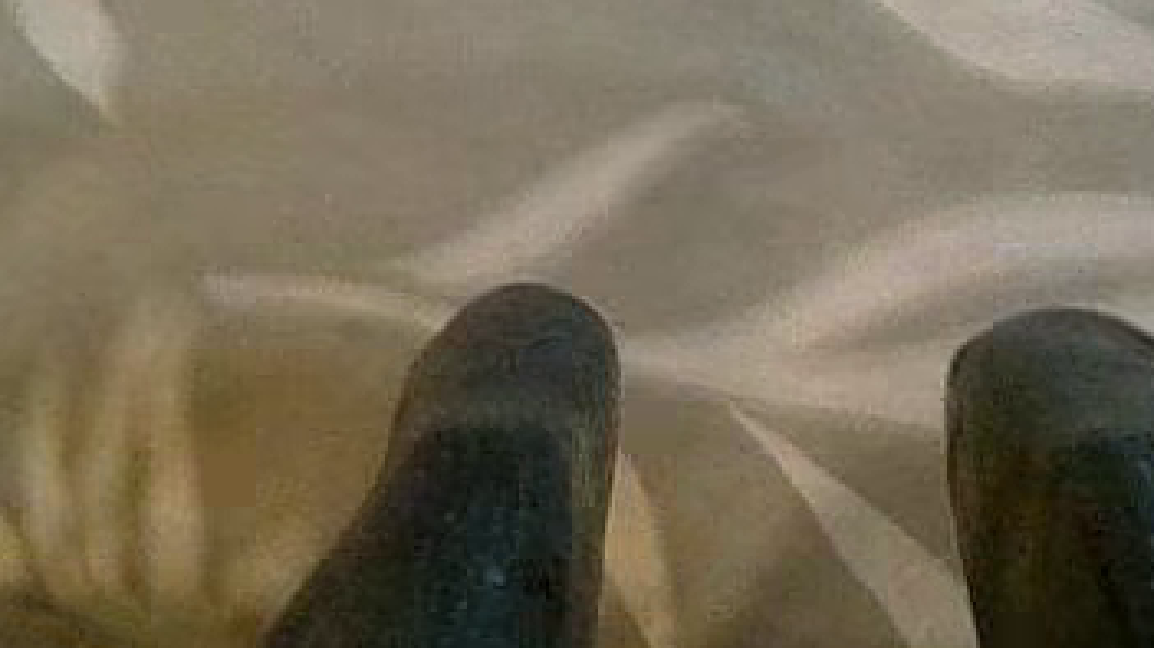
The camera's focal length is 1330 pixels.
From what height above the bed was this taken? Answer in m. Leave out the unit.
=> 0.203
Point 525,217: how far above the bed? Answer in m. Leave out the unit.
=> 0.000
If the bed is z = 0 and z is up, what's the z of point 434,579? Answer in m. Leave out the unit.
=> 0.139
